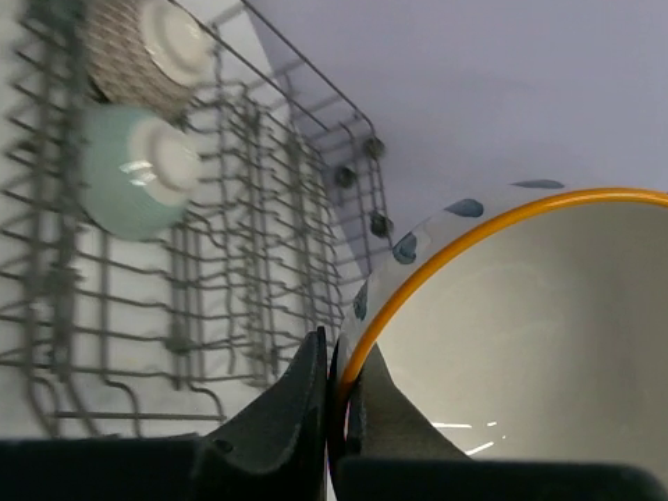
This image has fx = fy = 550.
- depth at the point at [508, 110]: 71 centimeters
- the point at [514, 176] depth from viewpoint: 74 centimeters
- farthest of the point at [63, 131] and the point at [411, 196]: The point at [411, 196]
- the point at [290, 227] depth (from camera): 68 centimeters
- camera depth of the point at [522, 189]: 12 centimeters
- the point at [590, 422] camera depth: 16 centimeters
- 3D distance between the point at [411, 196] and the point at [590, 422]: 66 centimeters
